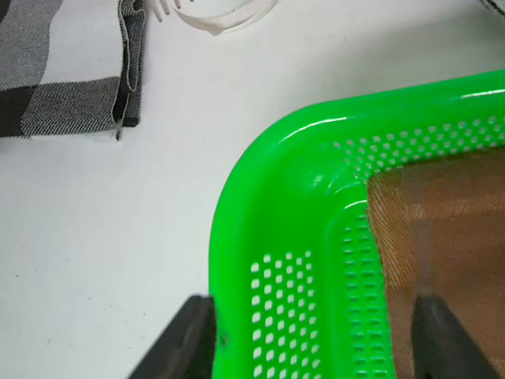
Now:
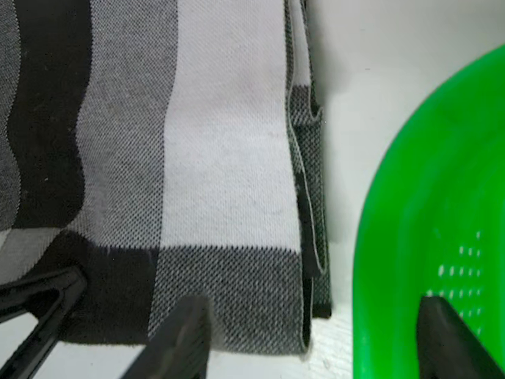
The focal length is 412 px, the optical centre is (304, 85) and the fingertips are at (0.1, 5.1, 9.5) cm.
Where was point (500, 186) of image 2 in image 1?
[318, 218]
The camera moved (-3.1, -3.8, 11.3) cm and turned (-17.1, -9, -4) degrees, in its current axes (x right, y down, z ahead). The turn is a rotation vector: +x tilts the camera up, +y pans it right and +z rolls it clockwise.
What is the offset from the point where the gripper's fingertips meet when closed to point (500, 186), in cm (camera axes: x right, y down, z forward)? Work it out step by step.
Same point in image 1: (318, 218)
Lens distortion: small
With the camera's turn undone = (318, 218) rotated by (17.1, 9, 4) degrees = (377, 94)
Disparity in x = 377 - 500 = -123 px
Pixels from centre = 377 - 304 = 73 px
Depth = (focal length * move right - pixels from centre * move ahead) / disparity = (412 * (-3.1) - 73 * 11.3) / (-123) = (-1277.2 - 824.9) / (-123) = -2102.1 / (-123) = 17.1 cm
Right of the camera: about 8.1 cm
Down from the camera: about 3.9 cm
From the fingertips = (right, down, depth) - fingertips = (8.1, 3.9, 17.1) - (0.1, 5.1, 9.5) = (8.0, -1.2, 7.6) cm
Between the fingers? no
